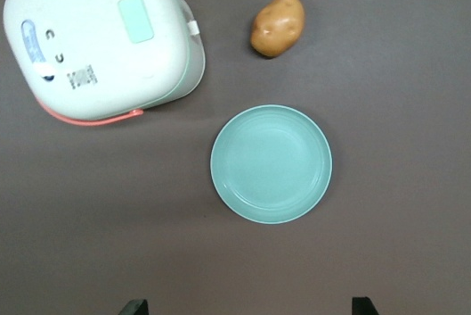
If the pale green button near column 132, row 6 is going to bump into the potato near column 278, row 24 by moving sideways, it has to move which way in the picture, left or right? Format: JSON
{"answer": "right"}
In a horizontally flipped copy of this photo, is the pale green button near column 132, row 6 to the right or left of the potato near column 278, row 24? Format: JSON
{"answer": "right"}
